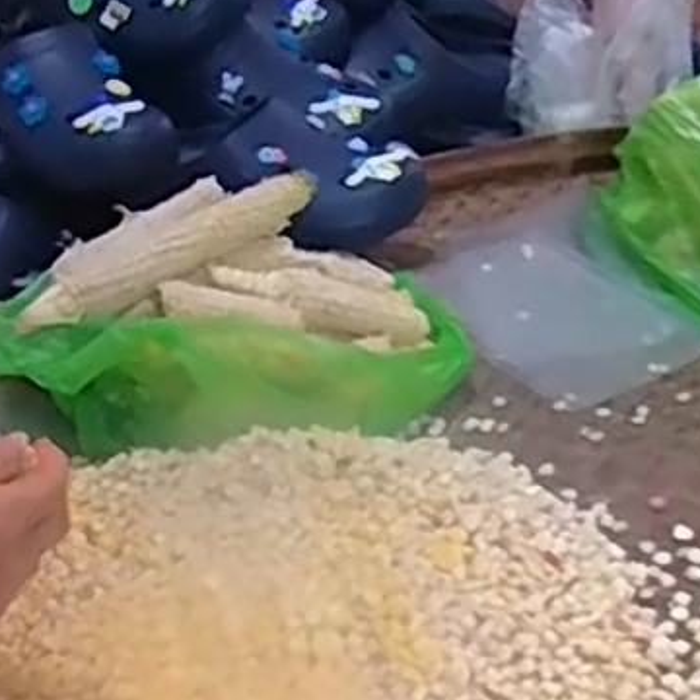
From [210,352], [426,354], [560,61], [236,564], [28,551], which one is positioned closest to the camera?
[28,551]

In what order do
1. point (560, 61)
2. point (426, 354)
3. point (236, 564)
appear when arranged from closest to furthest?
point (236, 564)
point (426, 354)
point (560, 61)

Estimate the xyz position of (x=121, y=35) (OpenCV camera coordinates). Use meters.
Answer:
(-0.210, -0.288, 1.061)

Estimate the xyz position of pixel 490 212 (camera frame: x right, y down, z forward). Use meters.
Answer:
(0.140, -0.136, 1.160)

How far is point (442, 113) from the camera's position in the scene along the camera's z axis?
4.226 feet

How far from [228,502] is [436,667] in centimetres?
20.7

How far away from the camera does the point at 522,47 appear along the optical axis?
1.220m

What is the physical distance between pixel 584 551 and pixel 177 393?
11.86 inches

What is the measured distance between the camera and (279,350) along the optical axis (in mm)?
793

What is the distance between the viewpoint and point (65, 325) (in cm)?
79.0

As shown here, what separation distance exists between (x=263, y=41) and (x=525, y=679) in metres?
0.698

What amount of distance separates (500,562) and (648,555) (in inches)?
3.52

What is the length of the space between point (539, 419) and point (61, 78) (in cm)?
49.6

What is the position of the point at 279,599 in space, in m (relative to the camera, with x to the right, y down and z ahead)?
(-0.038, 0.135, 0.617)

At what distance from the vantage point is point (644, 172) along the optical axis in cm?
101.2

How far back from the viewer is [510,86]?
122.4 cm

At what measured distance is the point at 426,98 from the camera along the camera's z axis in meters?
1.260

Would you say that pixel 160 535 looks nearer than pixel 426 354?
Yes

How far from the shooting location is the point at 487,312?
98.5cm

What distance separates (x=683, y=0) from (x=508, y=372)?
514mm

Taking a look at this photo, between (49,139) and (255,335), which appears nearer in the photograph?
(255,335)

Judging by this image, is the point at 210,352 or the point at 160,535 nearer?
the point at 160,535

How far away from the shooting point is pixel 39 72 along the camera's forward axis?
0.983 metres
